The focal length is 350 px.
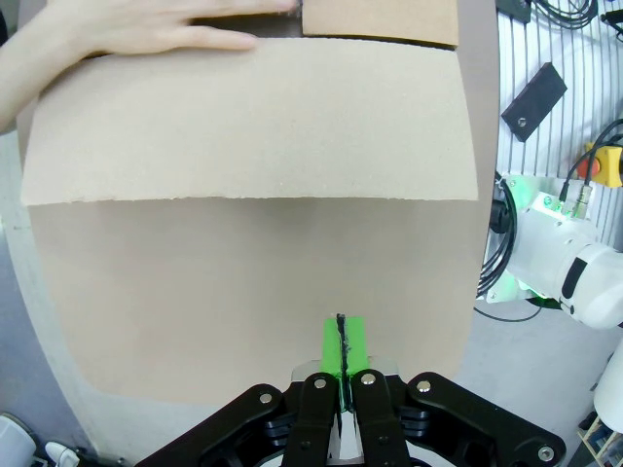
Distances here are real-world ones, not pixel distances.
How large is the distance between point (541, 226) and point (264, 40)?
1.638 ft

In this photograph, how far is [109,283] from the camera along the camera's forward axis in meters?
0.406

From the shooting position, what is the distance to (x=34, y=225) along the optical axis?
1.226 feet

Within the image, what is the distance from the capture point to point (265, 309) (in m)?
0.426

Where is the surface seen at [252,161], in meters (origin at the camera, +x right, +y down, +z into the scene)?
(-0.036, -0.048, 0.219)

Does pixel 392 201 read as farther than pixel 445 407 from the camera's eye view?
Yes

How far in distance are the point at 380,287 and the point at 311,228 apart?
0.377 feet

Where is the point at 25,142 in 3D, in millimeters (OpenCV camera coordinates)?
(-363, -122, 336)

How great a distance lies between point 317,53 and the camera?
230mm

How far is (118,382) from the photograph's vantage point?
464 mm

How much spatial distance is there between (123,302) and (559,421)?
280.6 cm

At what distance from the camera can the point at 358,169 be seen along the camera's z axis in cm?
22.2

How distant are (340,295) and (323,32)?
0.966 ft

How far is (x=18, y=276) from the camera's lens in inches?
53.75

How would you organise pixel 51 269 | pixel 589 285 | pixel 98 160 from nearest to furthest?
1. pixel 98 160
2. pixel 589 285
3. pixel 51 269

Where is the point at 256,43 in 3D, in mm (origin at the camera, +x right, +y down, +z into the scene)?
(-38, -140, 227)

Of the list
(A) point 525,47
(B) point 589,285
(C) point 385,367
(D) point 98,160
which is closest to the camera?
(C) point 385,367

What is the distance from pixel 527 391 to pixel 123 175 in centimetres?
222.6

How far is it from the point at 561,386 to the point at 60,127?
2531mm

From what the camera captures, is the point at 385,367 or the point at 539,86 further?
the point at 539,86

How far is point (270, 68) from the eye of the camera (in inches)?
8.95

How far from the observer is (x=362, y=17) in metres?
0.230

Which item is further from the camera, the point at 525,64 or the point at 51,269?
the point at 525,64
